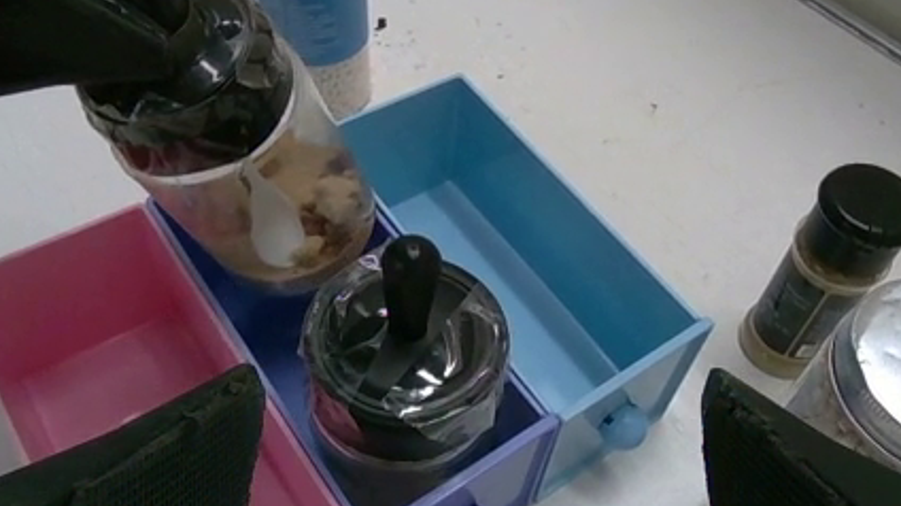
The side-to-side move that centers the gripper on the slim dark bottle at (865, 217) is 13.7 centimetres to the right.
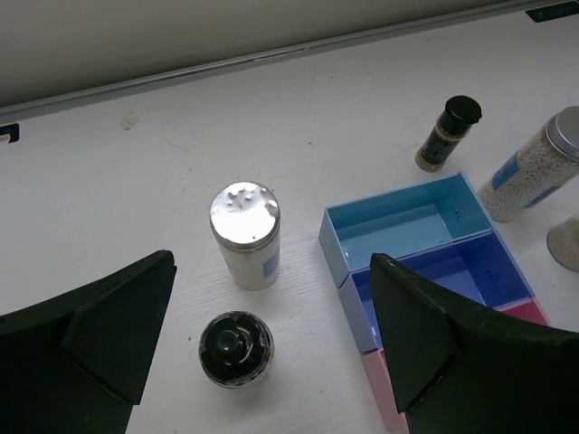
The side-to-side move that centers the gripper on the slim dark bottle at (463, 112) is 20.8 centimetres to the right.
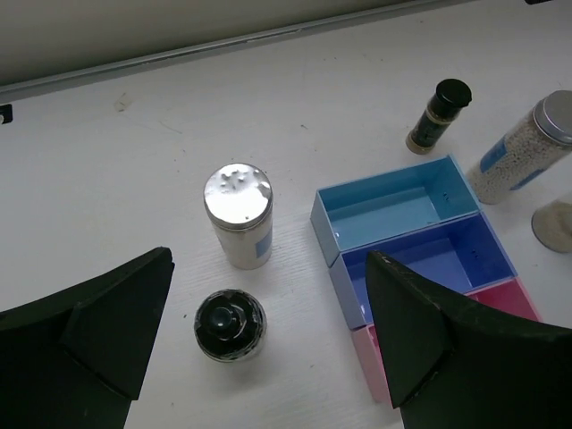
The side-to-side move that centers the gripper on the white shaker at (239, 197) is 2.9 centimetres to the left.
